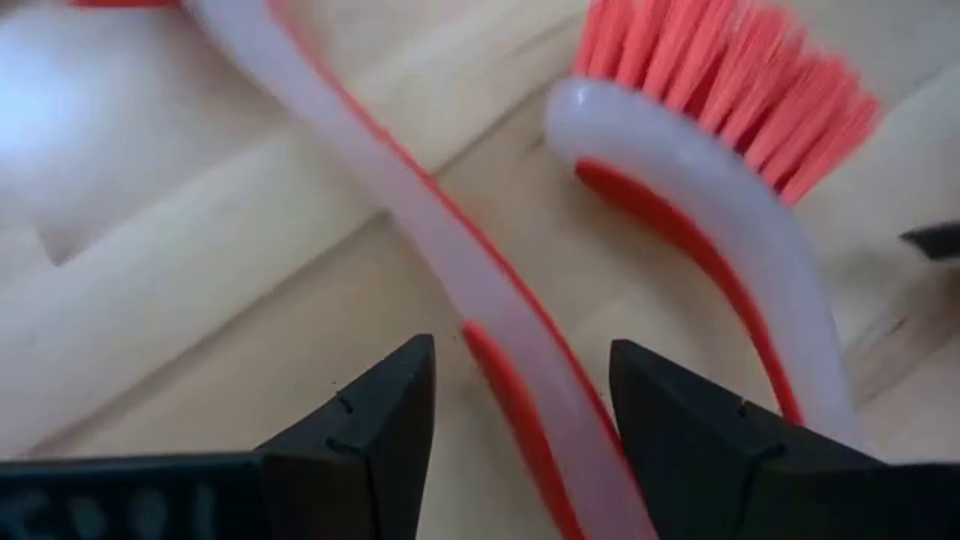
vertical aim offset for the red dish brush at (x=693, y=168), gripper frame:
up by 4.1 cm
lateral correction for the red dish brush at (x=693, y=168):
right
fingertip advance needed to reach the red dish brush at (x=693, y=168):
1.3 cm
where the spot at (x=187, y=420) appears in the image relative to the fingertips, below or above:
below
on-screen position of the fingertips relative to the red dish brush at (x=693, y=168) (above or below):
below
